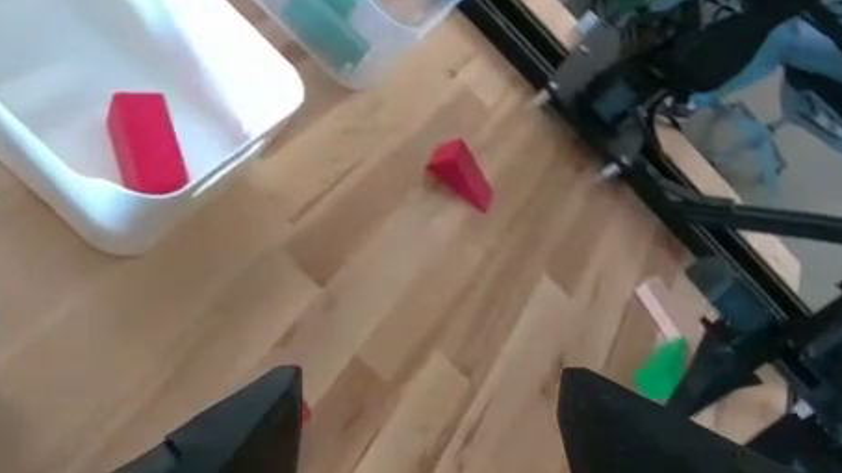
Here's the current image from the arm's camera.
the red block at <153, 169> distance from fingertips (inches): 11
